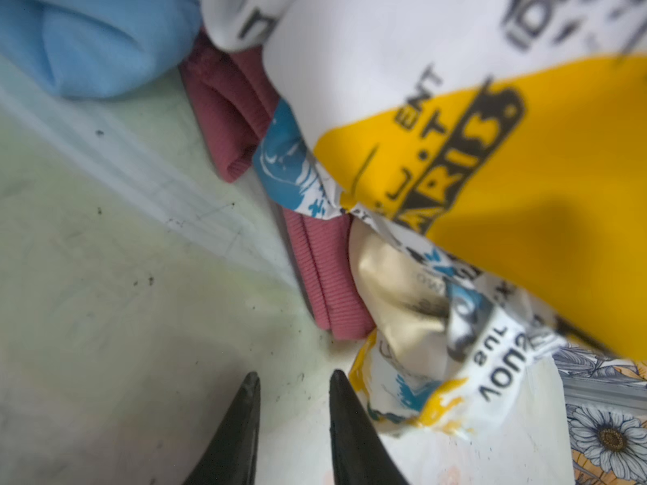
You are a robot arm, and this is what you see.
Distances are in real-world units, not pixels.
distance from the spot at x=95, y=321 to the spot at x=126, y=383 is roughly 0.019 m
The direct distance between the spot at x=81, y=465 and the spot at x=91, y=430 works out to 0.007 m.
Along the camera's viewing axis, the spot at x=372, y=431 is 0.070 m out.
